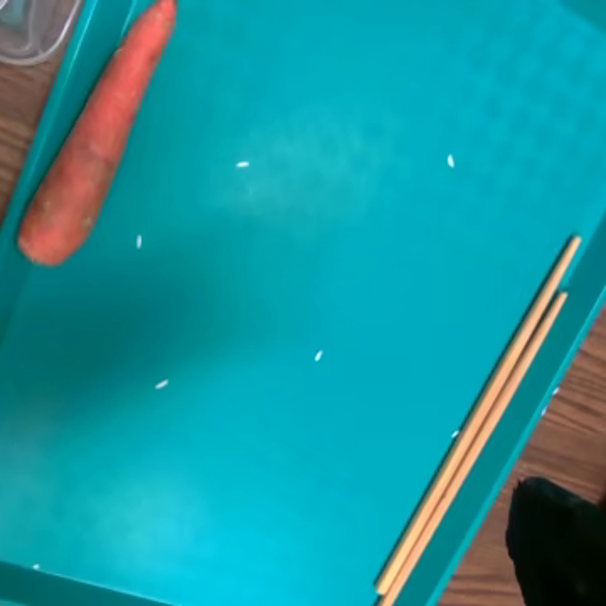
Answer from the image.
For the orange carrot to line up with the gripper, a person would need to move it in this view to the right.
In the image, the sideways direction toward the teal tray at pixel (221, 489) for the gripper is left.
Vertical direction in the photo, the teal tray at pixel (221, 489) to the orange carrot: up.
